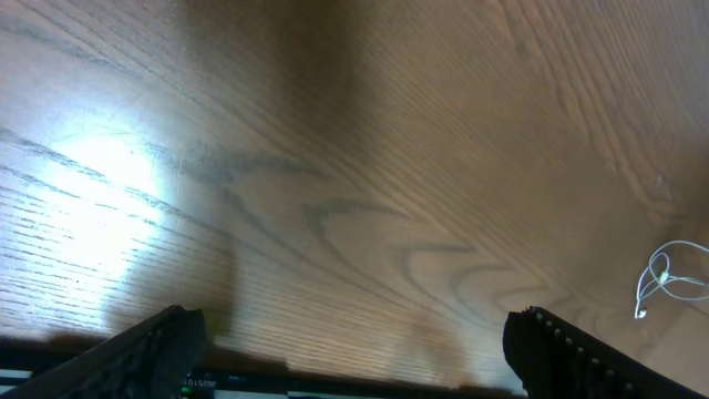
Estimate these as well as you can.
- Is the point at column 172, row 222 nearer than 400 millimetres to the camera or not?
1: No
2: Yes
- 2
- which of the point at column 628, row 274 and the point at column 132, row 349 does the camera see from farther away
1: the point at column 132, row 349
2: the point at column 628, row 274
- 2
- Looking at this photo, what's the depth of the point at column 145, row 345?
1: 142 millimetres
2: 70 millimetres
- 2
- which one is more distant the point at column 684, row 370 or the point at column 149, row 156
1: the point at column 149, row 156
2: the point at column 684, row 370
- 2
